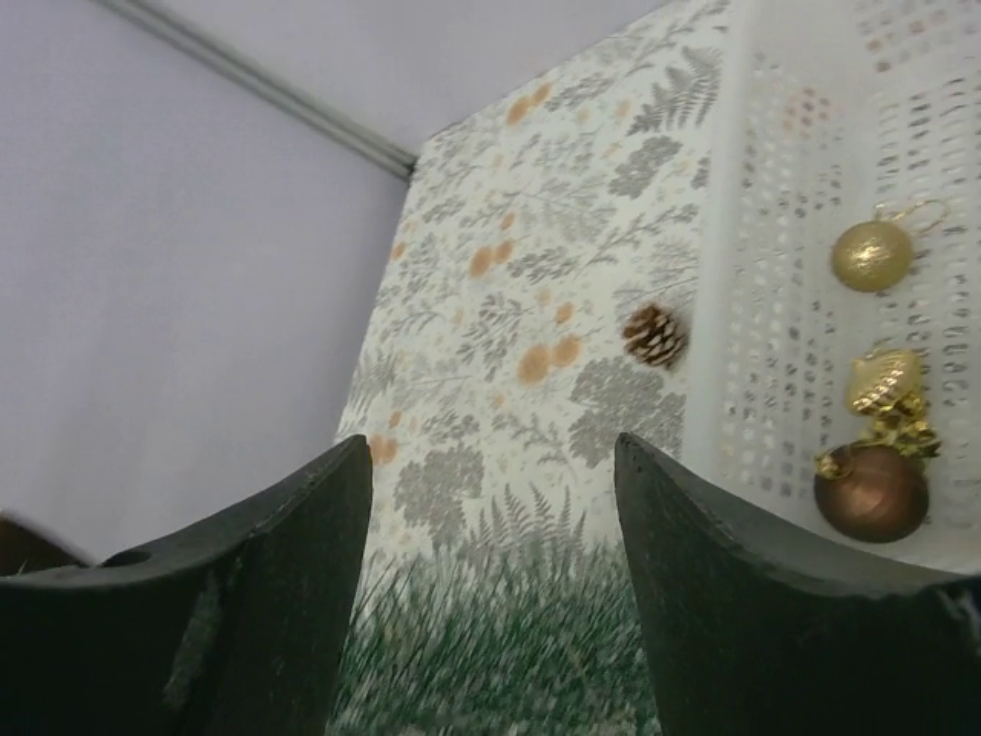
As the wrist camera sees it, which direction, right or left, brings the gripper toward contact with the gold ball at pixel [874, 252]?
right
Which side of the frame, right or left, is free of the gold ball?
left
